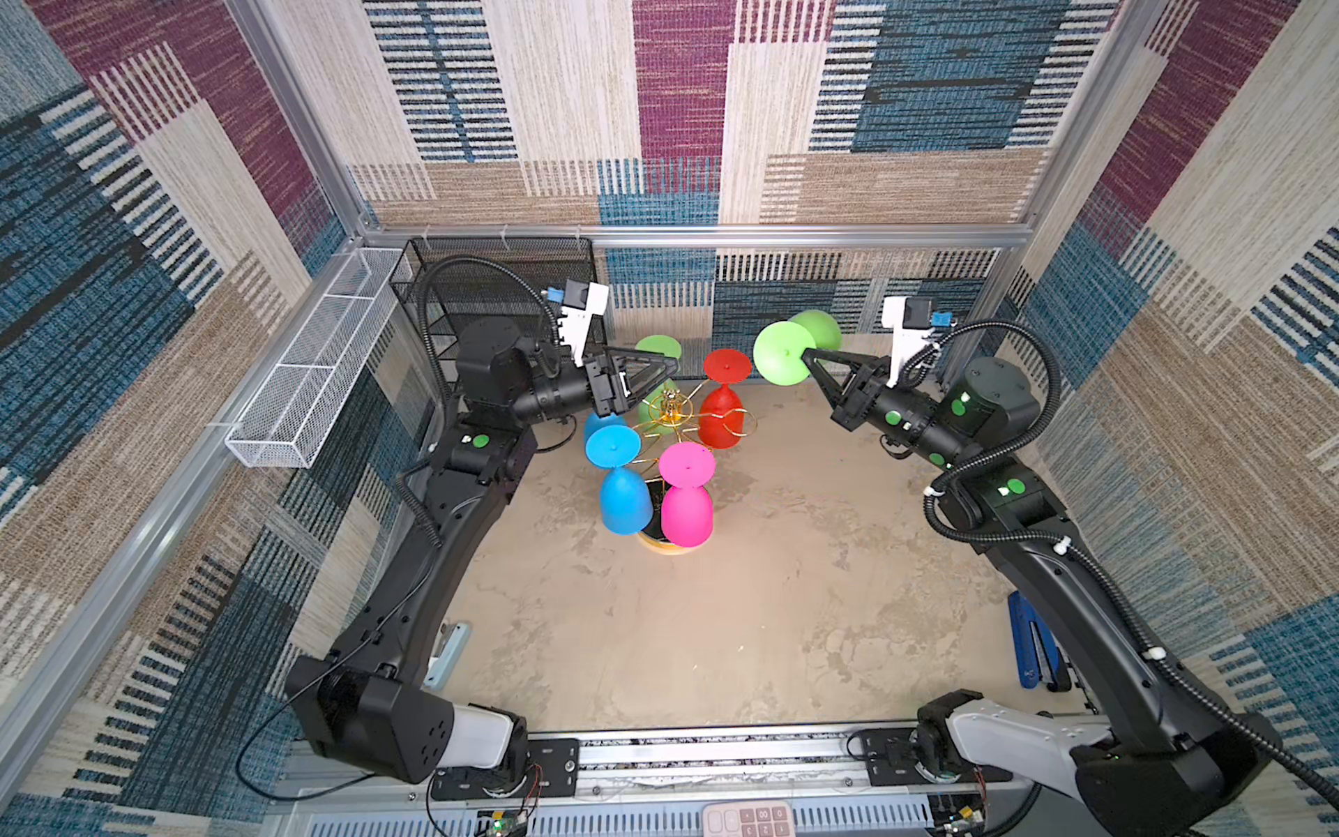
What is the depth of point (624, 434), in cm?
74.1
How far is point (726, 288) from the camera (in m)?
1.080
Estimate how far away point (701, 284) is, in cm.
107.3
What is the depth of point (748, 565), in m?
0.947
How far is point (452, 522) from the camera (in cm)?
47.1
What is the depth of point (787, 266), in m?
1.047
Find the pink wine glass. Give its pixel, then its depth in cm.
(686, 517), 77.3 cm
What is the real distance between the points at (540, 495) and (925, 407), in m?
0.738
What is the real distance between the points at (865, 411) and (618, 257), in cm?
64.7
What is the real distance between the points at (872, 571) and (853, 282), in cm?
57.0
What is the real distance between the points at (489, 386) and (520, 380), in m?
0.041
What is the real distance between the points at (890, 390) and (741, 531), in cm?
50.2
